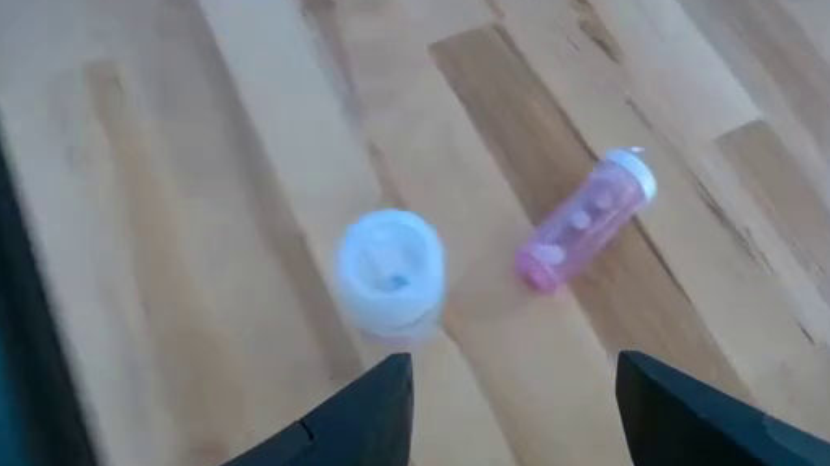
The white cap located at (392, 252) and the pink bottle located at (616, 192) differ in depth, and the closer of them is the white cap.
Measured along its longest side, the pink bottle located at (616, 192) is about 6.6 cm.
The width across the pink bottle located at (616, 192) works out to 2.3 cm.
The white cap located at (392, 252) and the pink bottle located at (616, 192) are 9.7 cm apart.
